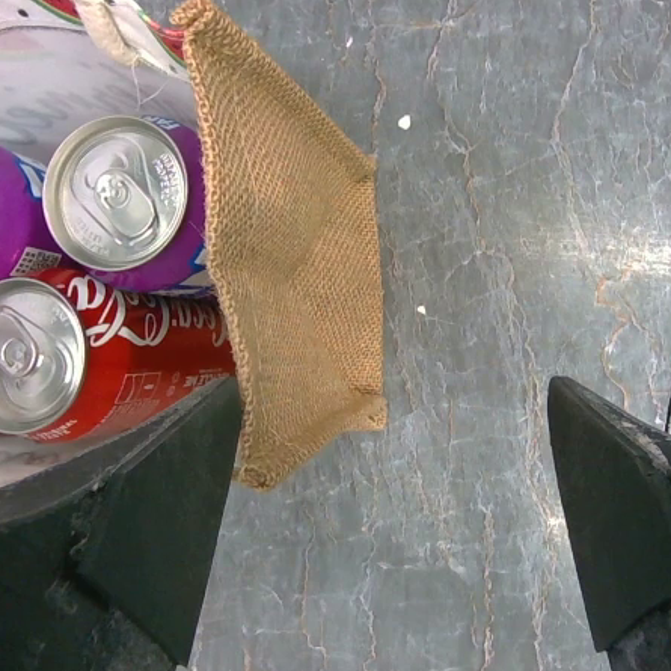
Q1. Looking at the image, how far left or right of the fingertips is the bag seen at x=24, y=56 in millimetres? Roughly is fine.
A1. 141 left

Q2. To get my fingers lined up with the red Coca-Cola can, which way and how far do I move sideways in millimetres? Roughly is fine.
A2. 112 left

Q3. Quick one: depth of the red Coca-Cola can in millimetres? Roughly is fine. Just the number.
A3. 198

